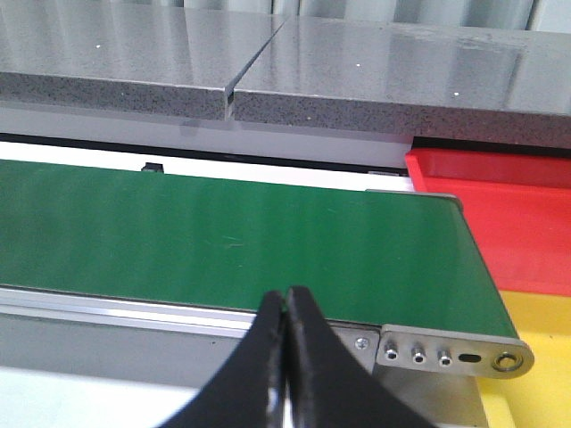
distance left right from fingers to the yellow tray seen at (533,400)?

0.156 m right.

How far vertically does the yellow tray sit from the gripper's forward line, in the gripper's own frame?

0.145 m down.

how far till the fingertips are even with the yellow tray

Around 0.122 m.

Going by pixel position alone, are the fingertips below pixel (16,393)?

No.

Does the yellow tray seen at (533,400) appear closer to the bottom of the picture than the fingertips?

Yes.

